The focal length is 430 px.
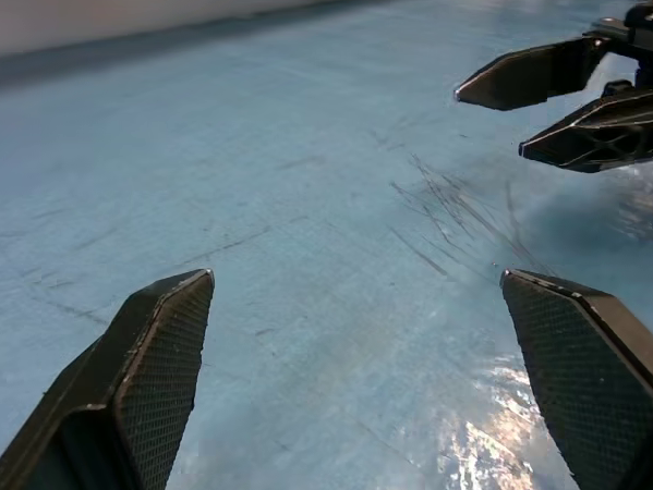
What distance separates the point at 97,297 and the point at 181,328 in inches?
4.32

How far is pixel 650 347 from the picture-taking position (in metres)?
0.066

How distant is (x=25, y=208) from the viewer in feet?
0.733

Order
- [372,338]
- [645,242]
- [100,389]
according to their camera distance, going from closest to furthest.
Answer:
[100,389] < [372,338] < [645,242]

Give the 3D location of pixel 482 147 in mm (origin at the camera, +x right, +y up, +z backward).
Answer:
(103, 65, -284)

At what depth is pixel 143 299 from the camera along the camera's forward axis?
3.08 inches

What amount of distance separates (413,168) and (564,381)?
194mm

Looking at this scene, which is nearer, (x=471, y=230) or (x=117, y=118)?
(x=471, y=230)

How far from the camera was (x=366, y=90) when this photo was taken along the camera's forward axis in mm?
373

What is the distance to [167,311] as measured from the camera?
0.077m

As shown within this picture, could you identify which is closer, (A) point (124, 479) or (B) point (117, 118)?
(A) point (124, 479)

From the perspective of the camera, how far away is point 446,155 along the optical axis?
10.78 inches

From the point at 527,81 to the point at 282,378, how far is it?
0.637 feet

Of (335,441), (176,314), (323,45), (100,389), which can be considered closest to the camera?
(100,389)

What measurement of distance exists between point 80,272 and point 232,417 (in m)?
0.103

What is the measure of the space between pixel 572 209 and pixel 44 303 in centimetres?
25.3

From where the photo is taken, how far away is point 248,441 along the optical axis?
125 millimetres

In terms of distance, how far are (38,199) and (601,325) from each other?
0.262 metres

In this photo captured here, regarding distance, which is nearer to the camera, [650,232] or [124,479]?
[124,479]

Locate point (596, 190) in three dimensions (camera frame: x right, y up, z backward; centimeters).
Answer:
(15.2, 3.1, -23.9)

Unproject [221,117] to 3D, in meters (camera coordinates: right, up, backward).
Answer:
(-0.080, 0.098, -0.326)

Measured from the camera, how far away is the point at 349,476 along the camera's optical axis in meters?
0.117

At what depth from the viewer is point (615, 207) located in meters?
0.225
